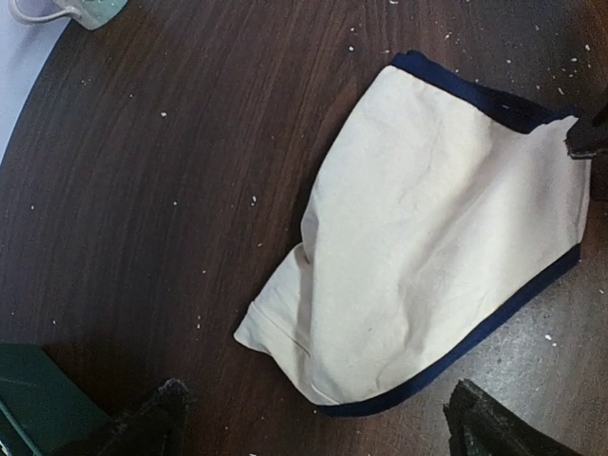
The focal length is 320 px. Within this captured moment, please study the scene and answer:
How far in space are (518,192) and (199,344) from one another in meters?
0.20

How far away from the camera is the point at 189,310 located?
0.19 meters

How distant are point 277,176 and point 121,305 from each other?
0.14 meters

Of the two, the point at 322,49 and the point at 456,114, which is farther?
the point at 322,49

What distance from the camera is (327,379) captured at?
0.15 meters

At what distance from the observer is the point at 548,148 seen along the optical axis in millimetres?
141

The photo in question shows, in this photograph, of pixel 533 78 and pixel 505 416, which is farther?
pixel 533 78

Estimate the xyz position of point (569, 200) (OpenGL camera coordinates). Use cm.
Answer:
(13.9, 2.0, -13.4)

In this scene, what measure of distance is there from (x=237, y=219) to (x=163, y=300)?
7.3 centimetres

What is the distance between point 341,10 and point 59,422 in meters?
0.36

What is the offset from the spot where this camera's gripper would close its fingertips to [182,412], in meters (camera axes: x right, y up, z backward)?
(-0.046, -0.008, 0.000)

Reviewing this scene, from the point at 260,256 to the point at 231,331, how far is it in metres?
0.05

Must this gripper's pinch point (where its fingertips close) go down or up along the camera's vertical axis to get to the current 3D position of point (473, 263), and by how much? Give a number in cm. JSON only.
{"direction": "up", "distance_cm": 4.0}

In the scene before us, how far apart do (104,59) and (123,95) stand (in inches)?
3.23

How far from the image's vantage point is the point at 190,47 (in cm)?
23.2

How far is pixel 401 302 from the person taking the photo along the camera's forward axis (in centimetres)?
14.9

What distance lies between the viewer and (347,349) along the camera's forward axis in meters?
0.15

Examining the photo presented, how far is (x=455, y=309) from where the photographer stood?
0.14 metres

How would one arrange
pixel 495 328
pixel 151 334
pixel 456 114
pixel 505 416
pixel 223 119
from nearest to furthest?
1. pixel 505 416
2. pixel 495 328
3. pixel 456 114
4. pixel 151 334
5. pixel 223 119

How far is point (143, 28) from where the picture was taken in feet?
0.83

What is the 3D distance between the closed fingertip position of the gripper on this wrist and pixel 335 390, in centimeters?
6.0

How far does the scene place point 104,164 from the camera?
0.22 m

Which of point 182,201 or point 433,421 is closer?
point 433,421

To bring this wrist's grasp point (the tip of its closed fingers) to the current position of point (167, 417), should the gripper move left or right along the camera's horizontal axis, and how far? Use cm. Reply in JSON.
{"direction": "left", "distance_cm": 4.6}

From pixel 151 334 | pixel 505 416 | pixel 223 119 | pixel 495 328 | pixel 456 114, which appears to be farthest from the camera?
pixel 223 119

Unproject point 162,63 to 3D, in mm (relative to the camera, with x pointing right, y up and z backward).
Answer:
(-133, 155, -235)

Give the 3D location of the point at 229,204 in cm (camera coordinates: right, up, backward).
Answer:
(-5.2, 2.1, -19.6)
